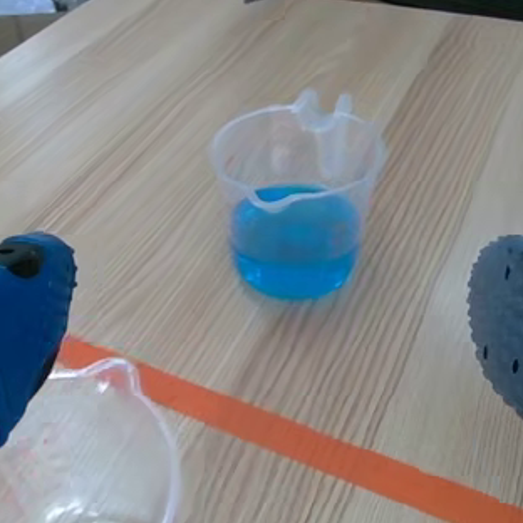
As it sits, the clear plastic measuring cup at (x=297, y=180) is 8.9 centimetres tall.
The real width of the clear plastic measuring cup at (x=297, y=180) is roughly 7.7 centimetres.
